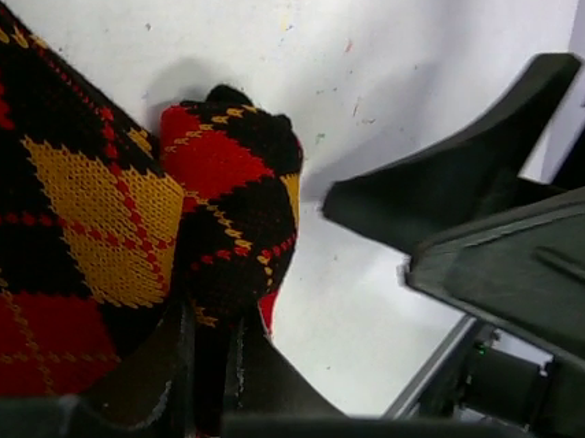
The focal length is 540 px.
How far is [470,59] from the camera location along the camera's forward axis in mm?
351

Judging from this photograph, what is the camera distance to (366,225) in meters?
0.217

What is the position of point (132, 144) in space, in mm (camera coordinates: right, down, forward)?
(-35, -16, 114)

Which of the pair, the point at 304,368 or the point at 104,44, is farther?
the point at 304,368

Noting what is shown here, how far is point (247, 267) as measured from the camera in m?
0.126

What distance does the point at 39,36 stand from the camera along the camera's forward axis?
111 mm

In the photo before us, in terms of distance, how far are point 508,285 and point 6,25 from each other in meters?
0.135

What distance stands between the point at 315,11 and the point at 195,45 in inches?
2.50

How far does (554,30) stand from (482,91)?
204mm

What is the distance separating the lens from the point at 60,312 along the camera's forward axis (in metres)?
0.112

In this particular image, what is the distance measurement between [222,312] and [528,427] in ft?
1.434

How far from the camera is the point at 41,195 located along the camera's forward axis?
104 mm

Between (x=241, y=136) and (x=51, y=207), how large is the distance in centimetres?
4.7

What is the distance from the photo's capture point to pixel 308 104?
8.12 inches

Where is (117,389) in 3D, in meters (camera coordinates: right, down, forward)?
(-0.026, 0.026, 0.078)

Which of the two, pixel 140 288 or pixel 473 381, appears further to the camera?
pixel 473 381

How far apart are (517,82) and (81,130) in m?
0.198

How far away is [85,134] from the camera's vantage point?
4.18 inches

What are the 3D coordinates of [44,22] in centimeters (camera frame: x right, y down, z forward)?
(-5.3, -4.2, 11.1)

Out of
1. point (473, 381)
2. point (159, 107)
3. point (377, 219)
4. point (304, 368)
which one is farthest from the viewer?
point (473, 381)

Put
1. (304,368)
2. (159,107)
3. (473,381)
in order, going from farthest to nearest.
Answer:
(473,381) > (304,368) > (159,107)

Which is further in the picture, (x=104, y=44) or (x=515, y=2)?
(x=515, y=2)

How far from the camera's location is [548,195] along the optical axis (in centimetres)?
21.9
